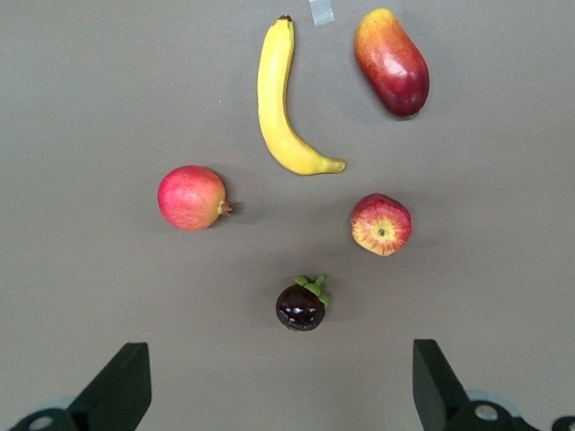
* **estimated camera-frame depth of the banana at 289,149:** 0.525 m
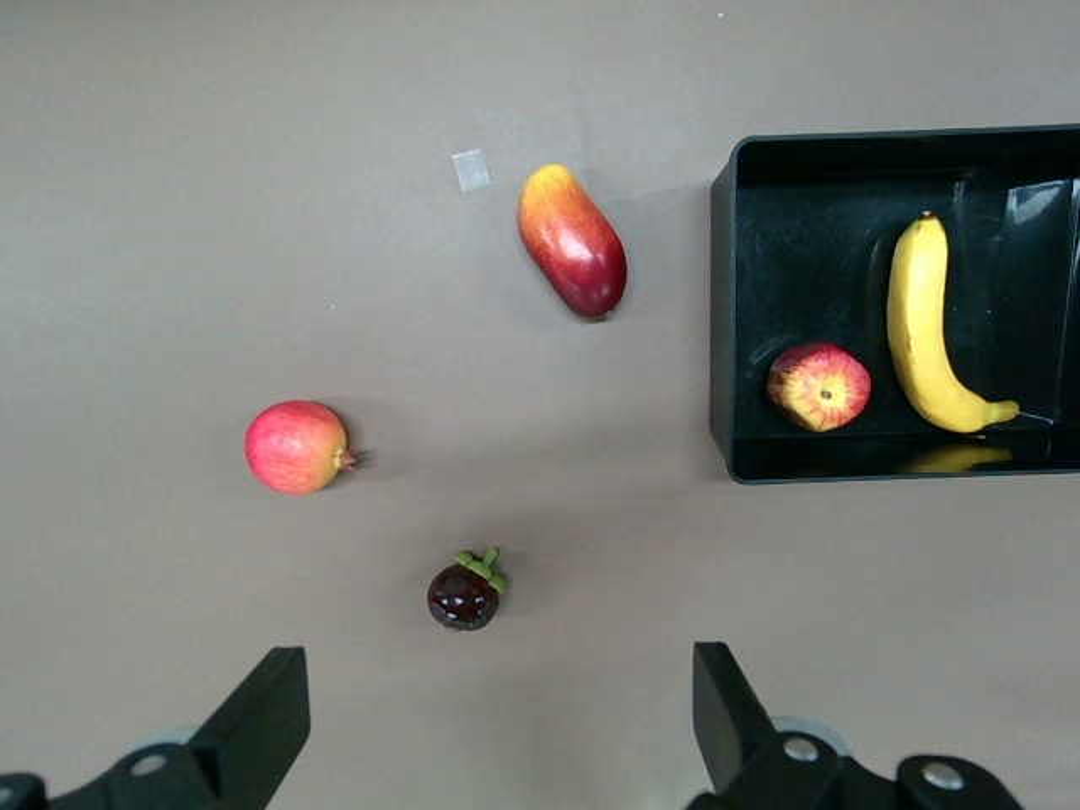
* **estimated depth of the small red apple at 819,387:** 0.501 m
